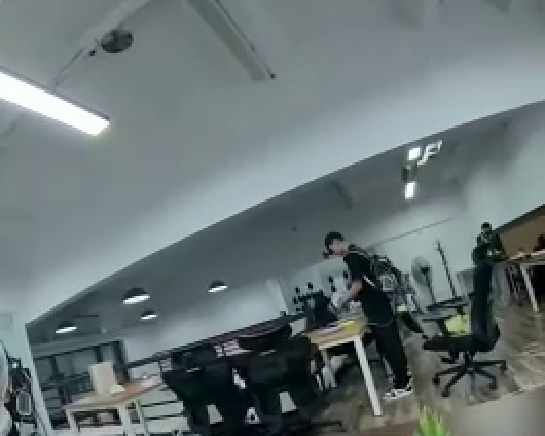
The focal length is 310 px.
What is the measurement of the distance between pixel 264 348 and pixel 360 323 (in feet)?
4.255

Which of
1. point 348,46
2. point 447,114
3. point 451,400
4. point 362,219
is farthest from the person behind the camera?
point 362,219

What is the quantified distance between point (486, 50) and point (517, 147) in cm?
192.8

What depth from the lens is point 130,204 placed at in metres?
3.713

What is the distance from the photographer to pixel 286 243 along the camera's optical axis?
16.453ft

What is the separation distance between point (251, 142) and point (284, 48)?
3.319 feet

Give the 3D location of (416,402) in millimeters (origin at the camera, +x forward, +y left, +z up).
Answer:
(2077, -1199, -1473)

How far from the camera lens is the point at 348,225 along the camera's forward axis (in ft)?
16.663

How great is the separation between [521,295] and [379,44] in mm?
4424

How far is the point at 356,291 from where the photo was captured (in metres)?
2.669

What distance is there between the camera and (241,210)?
3126 millimetres

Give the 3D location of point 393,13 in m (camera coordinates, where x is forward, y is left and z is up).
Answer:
(2.785, -1.150, 2.072)

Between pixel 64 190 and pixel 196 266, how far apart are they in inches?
89.84

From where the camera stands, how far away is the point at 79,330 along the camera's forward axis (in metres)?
4.425

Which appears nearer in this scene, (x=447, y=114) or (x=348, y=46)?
(x=447, y=114)

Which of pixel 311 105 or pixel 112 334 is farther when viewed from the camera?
pixel 112 334

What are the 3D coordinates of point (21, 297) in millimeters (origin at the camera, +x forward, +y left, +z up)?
(4470, 4426, -1172)

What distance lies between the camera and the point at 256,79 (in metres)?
3.284

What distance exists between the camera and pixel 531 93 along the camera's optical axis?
2.247 meters

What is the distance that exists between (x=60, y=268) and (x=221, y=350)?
11.468 ft

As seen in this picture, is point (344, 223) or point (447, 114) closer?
point (447, 114)

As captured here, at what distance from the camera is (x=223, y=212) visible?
10.498 ft

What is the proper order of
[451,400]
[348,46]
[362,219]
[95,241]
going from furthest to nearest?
[362,219] → [95,241] → [348,46] → [451,400]
